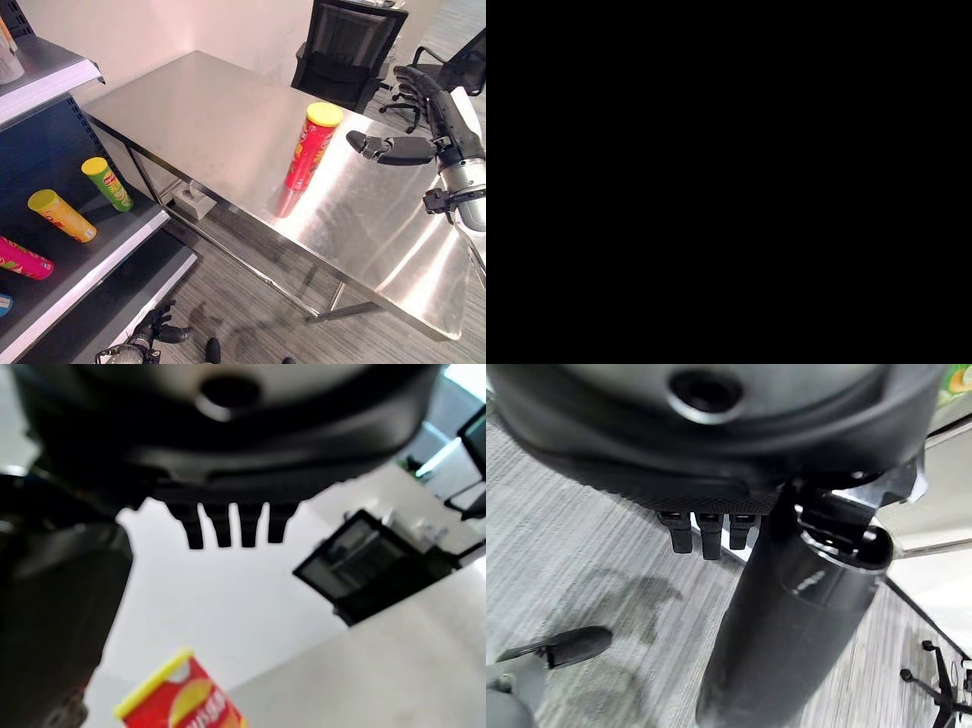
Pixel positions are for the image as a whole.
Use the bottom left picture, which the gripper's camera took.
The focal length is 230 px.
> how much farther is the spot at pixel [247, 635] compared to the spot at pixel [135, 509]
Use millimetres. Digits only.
762
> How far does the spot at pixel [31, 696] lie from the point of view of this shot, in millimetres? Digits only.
56
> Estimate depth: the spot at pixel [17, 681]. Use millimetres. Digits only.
51
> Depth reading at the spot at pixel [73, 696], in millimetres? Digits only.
68
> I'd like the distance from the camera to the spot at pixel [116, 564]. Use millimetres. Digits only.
63
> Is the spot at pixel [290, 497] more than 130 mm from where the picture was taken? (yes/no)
no
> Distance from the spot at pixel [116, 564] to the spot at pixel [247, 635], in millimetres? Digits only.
830
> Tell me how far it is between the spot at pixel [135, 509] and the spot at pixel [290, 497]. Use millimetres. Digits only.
51
